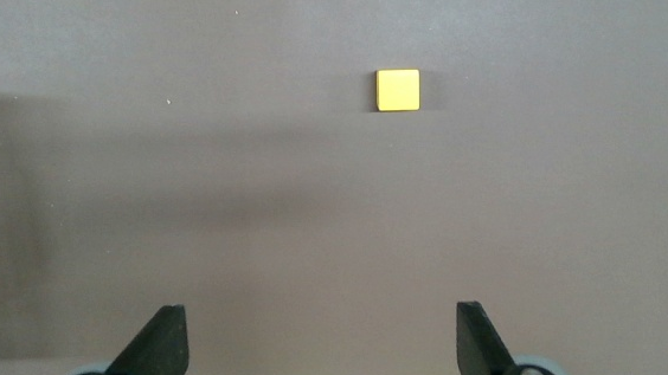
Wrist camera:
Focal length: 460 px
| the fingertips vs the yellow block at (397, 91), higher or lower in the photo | lower |
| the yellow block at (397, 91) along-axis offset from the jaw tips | 17.1 inches |
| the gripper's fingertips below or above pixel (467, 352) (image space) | above |
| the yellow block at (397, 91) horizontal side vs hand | right |
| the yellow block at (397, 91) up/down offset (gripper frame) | 3.0 inches up |
